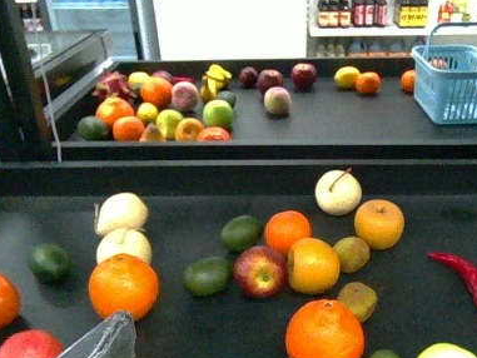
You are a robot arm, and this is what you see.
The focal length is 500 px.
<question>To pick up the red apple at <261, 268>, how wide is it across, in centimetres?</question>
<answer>8.3cm</answer>
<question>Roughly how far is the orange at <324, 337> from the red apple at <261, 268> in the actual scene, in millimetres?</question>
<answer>187mm</answer>
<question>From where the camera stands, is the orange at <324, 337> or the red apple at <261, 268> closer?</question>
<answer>The orange</answer>
